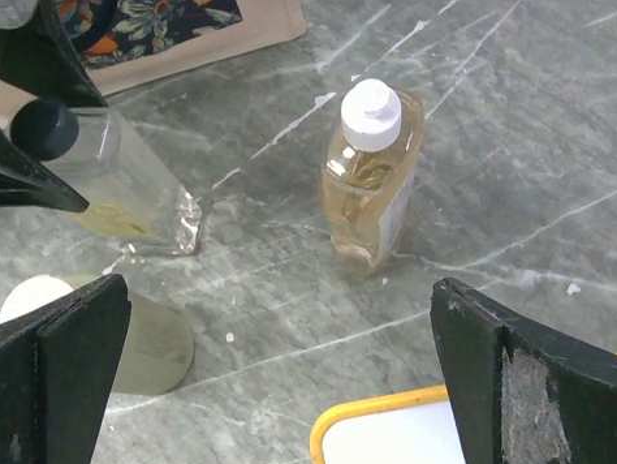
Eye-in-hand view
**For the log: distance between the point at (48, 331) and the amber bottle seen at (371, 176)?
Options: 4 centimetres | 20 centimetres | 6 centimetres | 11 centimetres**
20 centimetres

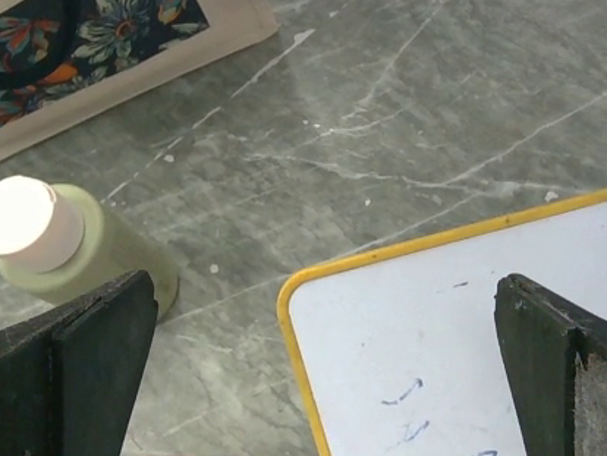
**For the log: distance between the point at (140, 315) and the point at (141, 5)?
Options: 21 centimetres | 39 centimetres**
39 centimetres

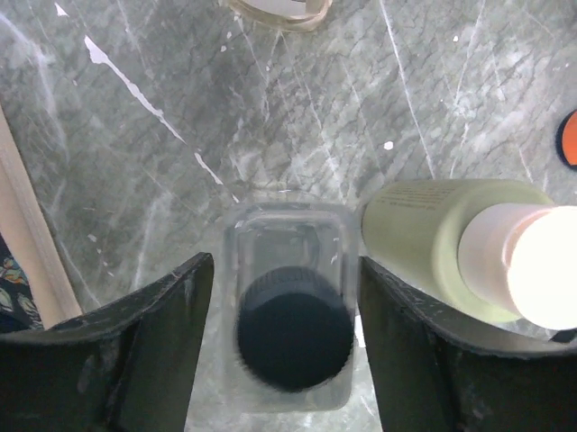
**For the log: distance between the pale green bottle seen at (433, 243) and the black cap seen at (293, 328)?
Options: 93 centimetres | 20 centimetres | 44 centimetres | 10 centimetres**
10 centimetres

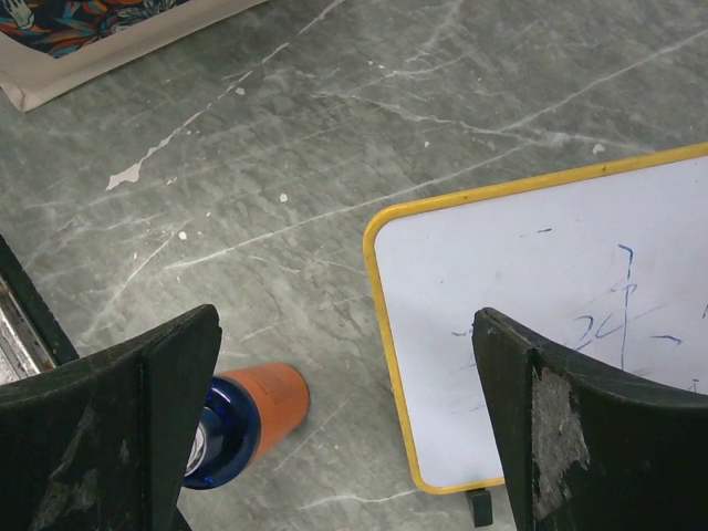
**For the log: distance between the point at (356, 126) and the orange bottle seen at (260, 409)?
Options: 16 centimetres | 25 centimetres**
25 centimetres

